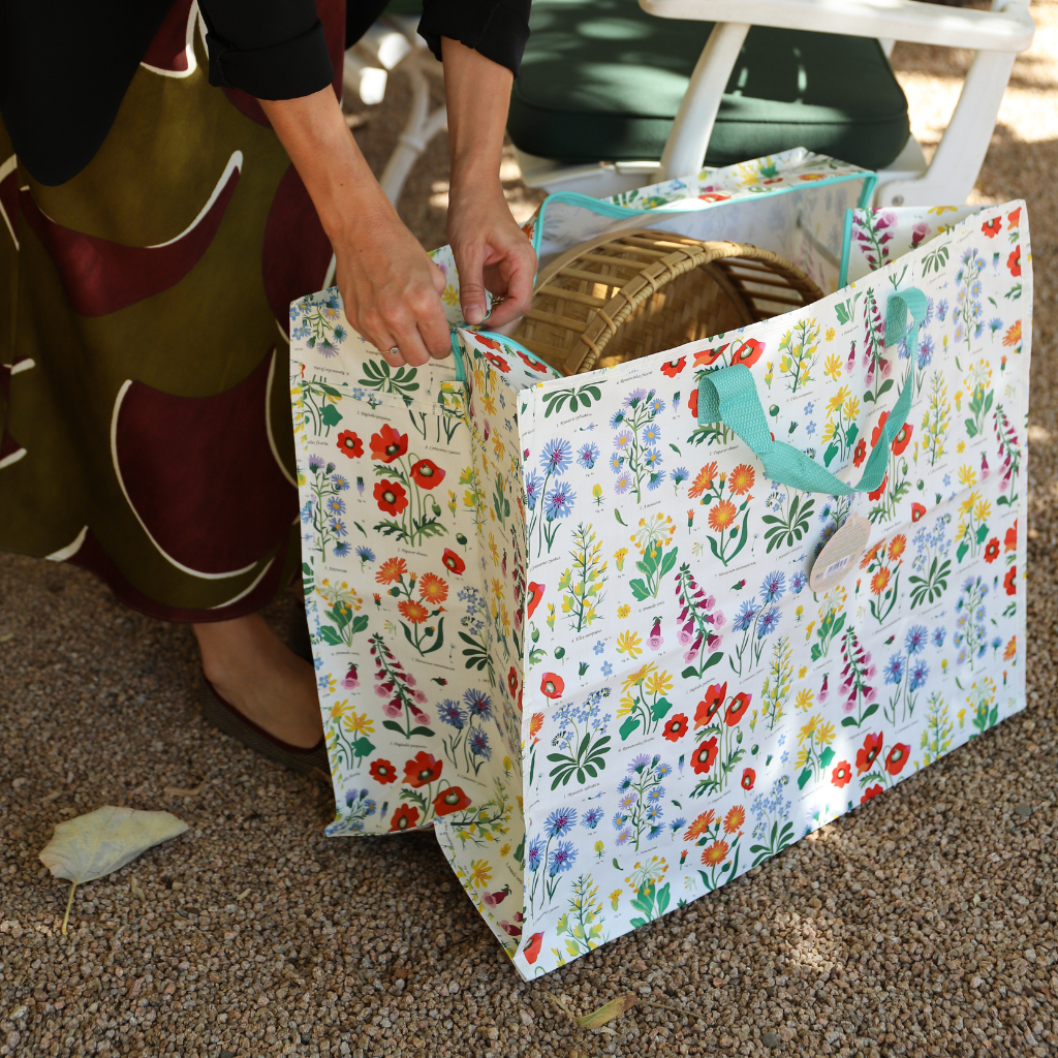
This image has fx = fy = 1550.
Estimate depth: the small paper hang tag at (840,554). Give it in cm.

Approximately 151.9 cm.

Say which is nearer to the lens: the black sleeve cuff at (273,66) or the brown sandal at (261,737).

The black sleeve cuff is nearer.

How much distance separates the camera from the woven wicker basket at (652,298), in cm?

The camera is 155.1 cm from the woven wicker basket at (652,298).

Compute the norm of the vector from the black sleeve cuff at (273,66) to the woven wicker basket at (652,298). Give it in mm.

Around 454 mm, point to point.

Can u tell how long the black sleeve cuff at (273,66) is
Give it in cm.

around 10.1 cm

